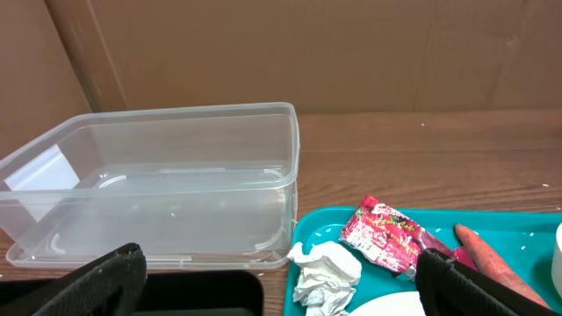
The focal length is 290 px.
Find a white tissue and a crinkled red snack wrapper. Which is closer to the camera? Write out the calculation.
White tissue: pixel (330, 267), depth ≈ 24.5 cm
Crinkled red snack wrapper: pixel (381, 232), depth ≈ 29.2 cm
Comparison: 24.5 < 29.2
Answer: white tissue
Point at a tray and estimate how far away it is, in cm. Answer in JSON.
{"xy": [520, 233], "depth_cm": 30.2}
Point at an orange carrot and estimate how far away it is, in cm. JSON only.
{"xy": [493, 266], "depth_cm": 24.8}
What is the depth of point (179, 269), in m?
0.292
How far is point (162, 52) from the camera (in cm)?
60.0
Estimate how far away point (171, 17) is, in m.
0.562
